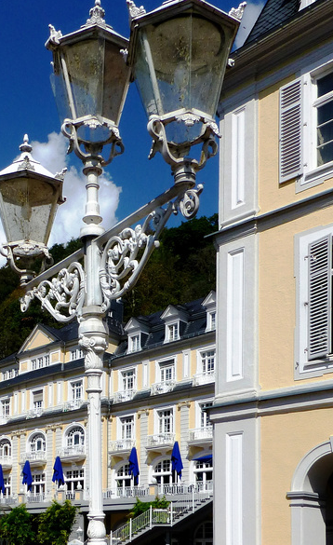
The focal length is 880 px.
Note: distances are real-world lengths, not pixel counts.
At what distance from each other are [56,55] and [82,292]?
2324 millimetres

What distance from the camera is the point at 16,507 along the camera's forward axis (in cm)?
5379

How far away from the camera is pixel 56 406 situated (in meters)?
56.3

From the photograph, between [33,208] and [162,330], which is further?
[162,330]

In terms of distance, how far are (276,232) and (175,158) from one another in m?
12.1

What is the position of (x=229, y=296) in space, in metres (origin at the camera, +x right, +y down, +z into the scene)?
(1.41, 0.54, 19.87)

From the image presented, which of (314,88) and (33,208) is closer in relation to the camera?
(33,208)

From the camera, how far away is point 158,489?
4339cm

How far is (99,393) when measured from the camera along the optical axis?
8180 mm

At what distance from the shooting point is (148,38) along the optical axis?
7465 mm

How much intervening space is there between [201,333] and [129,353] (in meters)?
6.87

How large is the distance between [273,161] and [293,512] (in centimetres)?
745

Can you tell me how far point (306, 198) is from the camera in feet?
60.5

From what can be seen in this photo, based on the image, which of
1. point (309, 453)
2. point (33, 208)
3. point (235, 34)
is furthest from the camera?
point (309, 453)

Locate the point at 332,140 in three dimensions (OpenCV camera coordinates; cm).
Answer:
(349, -279, 1855)

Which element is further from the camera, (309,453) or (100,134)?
(309,453)

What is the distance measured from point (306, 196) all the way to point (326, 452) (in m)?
5.26

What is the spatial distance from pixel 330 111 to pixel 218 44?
1165cm

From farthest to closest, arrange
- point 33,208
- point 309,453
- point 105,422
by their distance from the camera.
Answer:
point 105,422
point 309,453
point 33,208

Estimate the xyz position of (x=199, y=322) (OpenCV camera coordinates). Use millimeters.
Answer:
(1767, 2694, 47536)

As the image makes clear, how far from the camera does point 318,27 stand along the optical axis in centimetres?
1863

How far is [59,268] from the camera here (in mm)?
9022

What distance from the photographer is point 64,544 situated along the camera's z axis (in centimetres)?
4721
